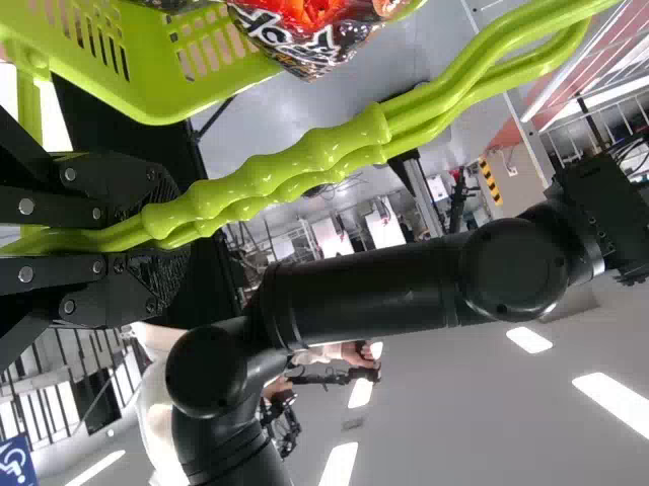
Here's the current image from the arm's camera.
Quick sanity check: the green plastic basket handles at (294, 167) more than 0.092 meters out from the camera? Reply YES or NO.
YES
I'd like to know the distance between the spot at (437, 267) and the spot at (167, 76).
0.295 meters
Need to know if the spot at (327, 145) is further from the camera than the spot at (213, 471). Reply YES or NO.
NO
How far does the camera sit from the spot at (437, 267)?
0.307 meters
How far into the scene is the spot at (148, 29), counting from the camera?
0.355 meters
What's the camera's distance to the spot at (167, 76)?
0.365 meters
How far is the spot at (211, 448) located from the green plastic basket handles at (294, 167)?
0.290 meters
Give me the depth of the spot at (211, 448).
0.342 meters
